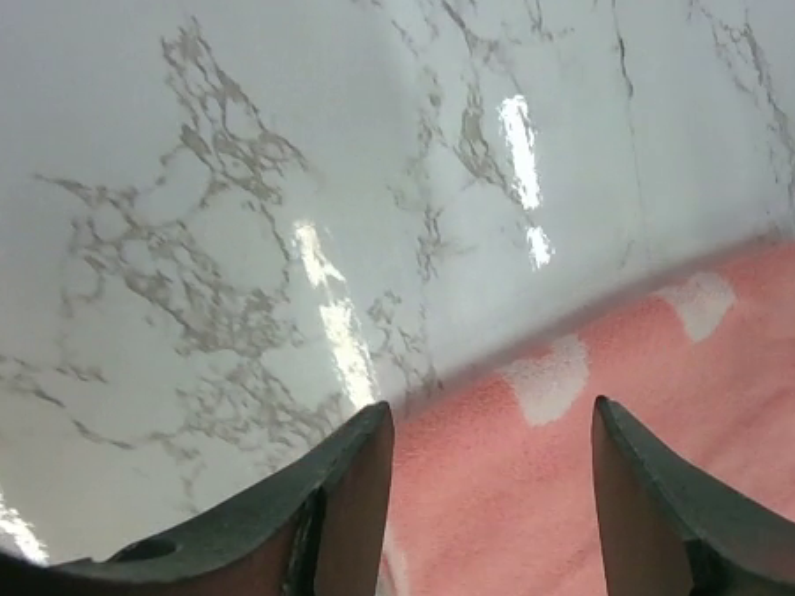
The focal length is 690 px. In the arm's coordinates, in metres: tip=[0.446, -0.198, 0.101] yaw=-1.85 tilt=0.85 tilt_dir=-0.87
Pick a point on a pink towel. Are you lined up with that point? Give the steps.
Pink towel: at (492, 545)
Spot straight below the gripper: (341, 336)
Error right in the image ~ 0.050 m
Error up in the image ~ -0.085 m
Image right, in the arm's axes = (cos(yaw), sin(yaw)) = (cos(-1.85), sin(-1.85)) = (-0.276, -0.961)
Image up, in the arm's axes = (-sin(yaw), cos(yaw)) = (0.961, -0.276)
Move = error right * image right + error up * image up = 0.050 * (-0.276, -0.961) + (-0.085) * (0.961, -0.276) = (-0.095, -0.025) m
Goal = tip + move = (0.446, -0.198) + (-0.095, -0.025) = (0.351, -0.223) m
Length of the move = sqrt((-0.095)**2 + (-0.025)**2) = 0.098 m
Lined up (within 0.02 m)? 0.098 >= 0.02, so no
